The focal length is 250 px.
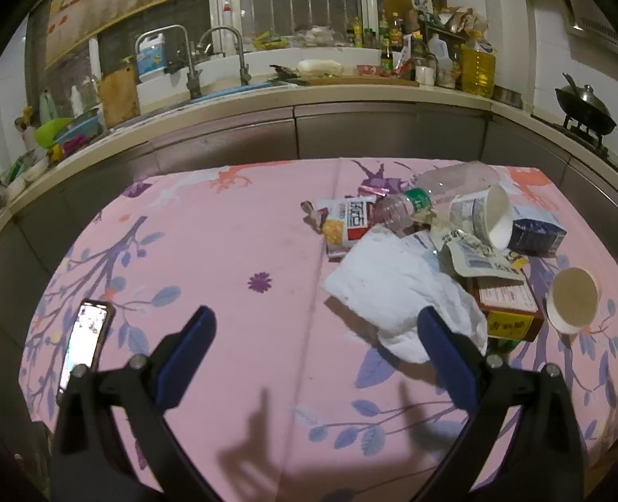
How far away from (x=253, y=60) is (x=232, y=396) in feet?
3.63

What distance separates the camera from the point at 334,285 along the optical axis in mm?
198

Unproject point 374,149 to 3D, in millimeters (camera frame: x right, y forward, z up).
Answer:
(192, 659, 299)

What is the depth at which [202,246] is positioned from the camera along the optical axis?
293 mm

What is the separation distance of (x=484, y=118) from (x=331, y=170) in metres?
0.77

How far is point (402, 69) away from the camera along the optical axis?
2.673ft

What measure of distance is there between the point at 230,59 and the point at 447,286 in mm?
1107

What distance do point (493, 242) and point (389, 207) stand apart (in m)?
0.12

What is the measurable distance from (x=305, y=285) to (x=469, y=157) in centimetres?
91.1

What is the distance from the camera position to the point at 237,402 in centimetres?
16.0

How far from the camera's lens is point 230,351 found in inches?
7.55

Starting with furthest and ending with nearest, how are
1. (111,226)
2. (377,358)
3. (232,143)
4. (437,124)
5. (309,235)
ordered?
(437,124)
(232,143)
(111,226)
(309,235)
(377,358)

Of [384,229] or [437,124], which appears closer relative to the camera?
[384,229]

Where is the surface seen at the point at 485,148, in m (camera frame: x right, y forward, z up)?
(0.700, 0.726, 0.407)

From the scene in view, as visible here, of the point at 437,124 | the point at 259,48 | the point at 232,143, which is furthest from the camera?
the point at 259,48

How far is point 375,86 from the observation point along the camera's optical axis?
0.53 metres

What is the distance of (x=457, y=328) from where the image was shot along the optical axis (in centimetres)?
13.8

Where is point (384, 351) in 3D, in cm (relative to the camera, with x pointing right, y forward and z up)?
(6.1, 18.2, -8.3)

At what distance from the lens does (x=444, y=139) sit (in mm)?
689

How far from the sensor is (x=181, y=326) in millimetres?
211

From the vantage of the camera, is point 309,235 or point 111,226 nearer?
point 309,235

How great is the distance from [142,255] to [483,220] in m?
0.41

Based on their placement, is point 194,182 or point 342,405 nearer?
point 342,405
